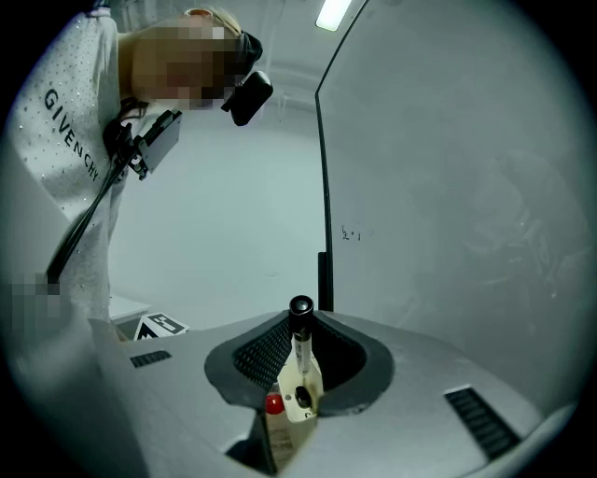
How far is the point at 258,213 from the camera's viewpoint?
2.370 feet

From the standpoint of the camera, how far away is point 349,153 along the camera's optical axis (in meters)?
0.218

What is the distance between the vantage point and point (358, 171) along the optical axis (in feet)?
0.648

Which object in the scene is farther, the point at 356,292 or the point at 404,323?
the point at 356,292

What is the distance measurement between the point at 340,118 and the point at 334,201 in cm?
18.0

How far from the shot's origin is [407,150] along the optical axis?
0.379ft

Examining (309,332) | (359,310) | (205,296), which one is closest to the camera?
(309,332)

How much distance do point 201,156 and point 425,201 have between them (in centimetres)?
97.6

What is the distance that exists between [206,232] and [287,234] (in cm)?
42.8

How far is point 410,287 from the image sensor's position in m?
0.116

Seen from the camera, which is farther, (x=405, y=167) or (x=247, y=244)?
(x=247, y=244)

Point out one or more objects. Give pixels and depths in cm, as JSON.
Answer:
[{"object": "whiteboard marker", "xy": [298, 326], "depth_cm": 9.8}]

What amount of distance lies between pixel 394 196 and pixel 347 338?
0.489 ft

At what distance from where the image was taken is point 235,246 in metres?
0.679

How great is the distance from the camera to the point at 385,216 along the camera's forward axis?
152 mm

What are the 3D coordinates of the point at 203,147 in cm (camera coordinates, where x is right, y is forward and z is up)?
(-57.4, 64.1, 53.5)

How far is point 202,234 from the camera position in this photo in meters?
0.632

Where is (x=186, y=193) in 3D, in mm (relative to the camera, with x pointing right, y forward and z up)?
(-619, 611, 238)
